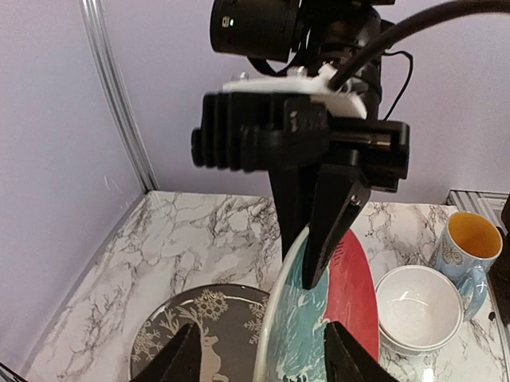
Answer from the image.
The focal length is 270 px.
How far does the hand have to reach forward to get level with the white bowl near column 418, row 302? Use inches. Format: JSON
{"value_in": 5.8}
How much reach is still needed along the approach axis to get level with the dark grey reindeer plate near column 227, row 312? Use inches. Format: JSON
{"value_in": 6.6}
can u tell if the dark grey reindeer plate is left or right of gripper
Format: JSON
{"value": "left"}
